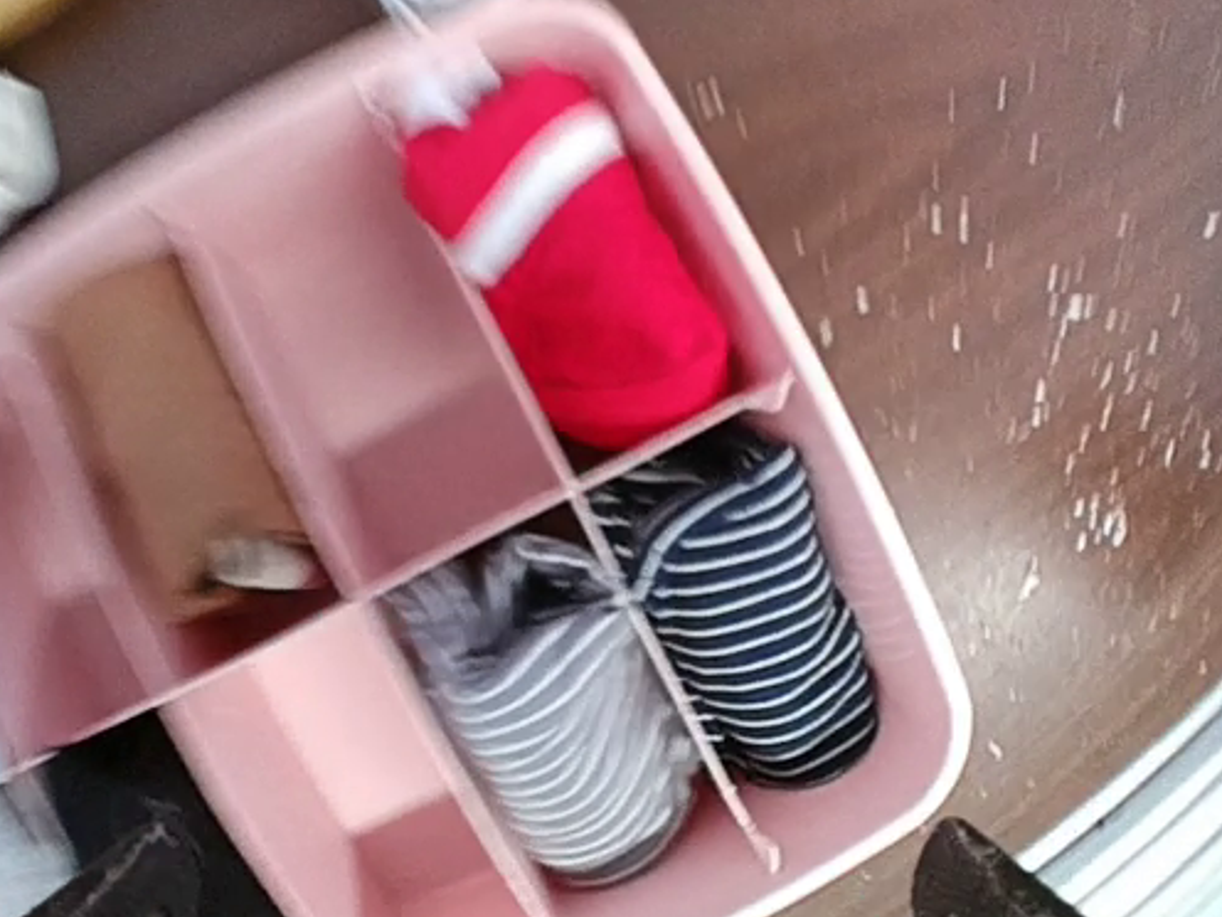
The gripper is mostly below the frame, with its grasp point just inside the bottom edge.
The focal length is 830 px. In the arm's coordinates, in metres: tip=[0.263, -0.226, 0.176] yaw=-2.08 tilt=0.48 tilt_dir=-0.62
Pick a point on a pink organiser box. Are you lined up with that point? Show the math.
Pink organiser box: pixel (390, 405)
Going straight down, the gripper lands at: (531, 697)
Error right in the image ≈ -0.044 m
Error up in the image ≈ 0.076 m
Image right, in the arm's axes = (cos(yaw), sin(yaw)) = (cos(-2.08), sin(-2.08)) = (-0.487, -0.873)
Image up, in the arm's axes = (-sin(yaw), cos(yaw)) = (0.873, -0.487)
Move = error right · image right + error up · image up = -0.044 · (-0.487, -0.873) + 0.076 · (0.873, -0.487) = (0.088, 0.001) m
New position = tip + move = (0.263, -0.226) + (0.088, 0.001) = (0.351, -0.225) m
Length of the move = √(0.088² + 0.001²) = 0.088 m
Lined up (within 0.02 m)? 0.088 ≥ 0.02, so no
